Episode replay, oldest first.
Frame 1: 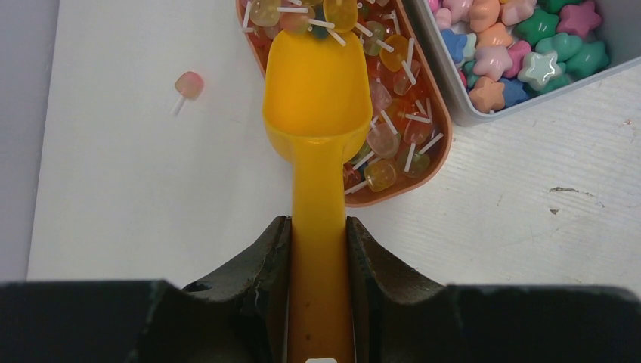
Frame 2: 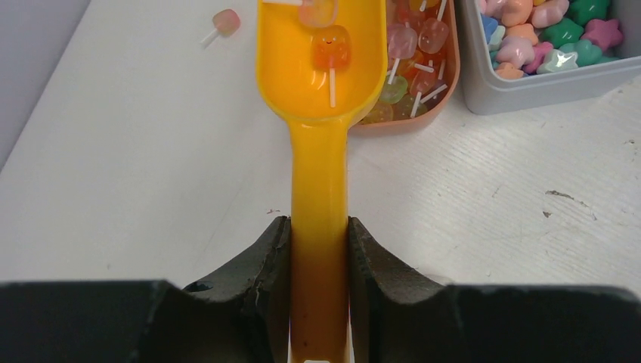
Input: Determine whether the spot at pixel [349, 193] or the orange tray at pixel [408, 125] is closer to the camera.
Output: the orange tray at pixel [408, 125]
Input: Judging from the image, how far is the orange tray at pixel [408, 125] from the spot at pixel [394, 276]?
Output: 16.1 cm
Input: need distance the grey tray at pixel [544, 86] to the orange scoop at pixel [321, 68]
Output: 13.5 cm
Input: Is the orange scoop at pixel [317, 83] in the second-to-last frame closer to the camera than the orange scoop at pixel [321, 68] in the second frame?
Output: nope
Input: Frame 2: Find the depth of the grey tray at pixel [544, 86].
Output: 19.0 cm
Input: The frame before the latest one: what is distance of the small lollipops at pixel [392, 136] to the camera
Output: 22.8 cm
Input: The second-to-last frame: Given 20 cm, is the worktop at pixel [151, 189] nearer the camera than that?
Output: nope
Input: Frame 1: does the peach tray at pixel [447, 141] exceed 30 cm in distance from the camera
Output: nope
